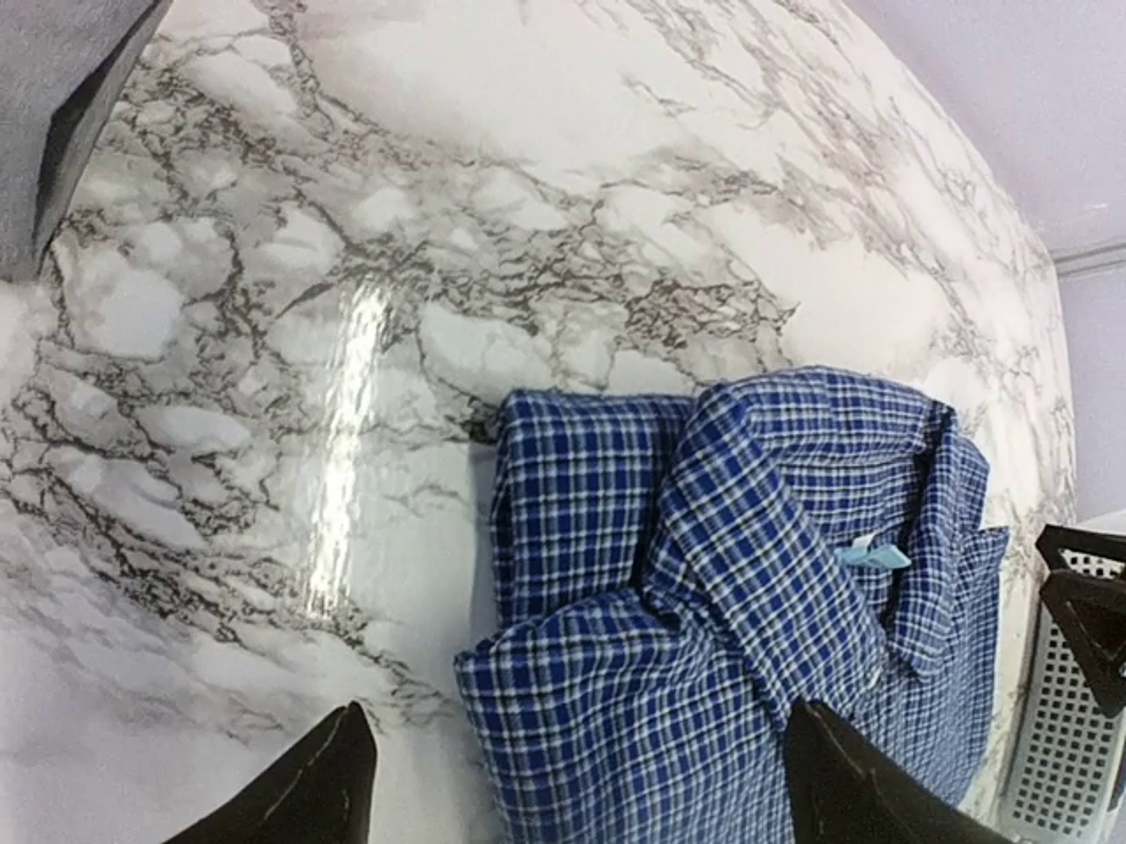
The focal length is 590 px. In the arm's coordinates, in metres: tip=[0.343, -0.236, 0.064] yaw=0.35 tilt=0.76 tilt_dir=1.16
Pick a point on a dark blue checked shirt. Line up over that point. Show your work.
Dark blue checked shirt: at (678, 598)
Spot straight below the gripper: (504, 694)
Error right in the picture ≈ 0.046 m
Error up in the picture ≈ 0.016 m
Picture right, in the arm's axes = (cos(yaw), sin(yaw)) = (cos(0.35), sin(0.35)) = (0.939, 0.343)
Picture up, in the arm's axes = (-sin(yaw), cos(yaw)) = (-0.343, 0.939)
Move = error right * picture right + error up * picture up = 0.046 * (0.939, 0.343) + 0.016 * (-0.343, 0.939) = (0.038, 0.031) m
New position = tip + move = (0.343, -0.236) + (0.038, 0.031) = (0.381, -0.205) m
Distance to move = sqrt(0.038^2 + 0.031^2) = 0.049 m
Already lined up (within 0.02 m)? 0.049 >= 0.02, so no
